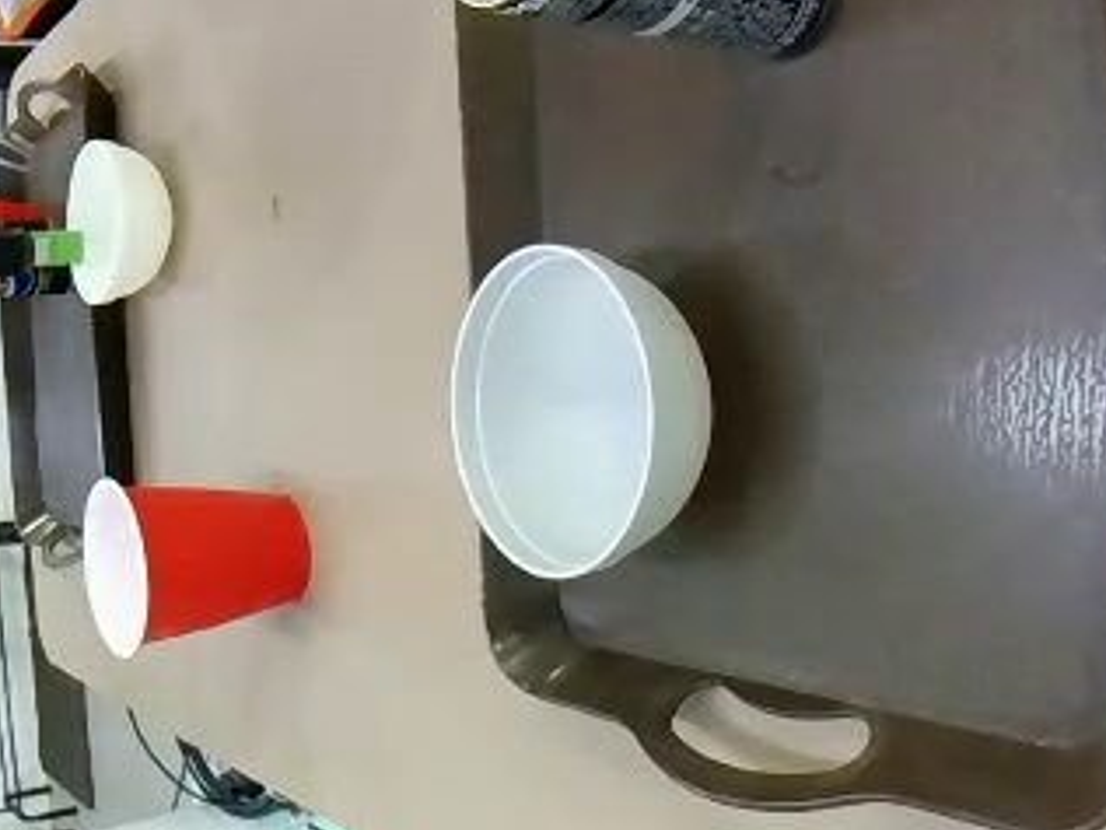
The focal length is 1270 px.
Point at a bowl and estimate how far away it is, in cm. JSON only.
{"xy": [579, 379], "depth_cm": 46.0}
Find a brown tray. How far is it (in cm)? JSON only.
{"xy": [890, 222], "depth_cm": 34.9}
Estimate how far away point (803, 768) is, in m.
0.397
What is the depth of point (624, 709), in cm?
46.2
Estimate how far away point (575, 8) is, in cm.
32.2
